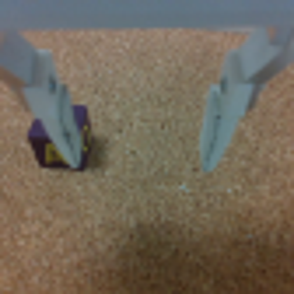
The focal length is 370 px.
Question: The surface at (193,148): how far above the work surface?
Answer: roughly 0.0 centimetres

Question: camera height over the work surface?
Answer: roughly 21.8 centimetres

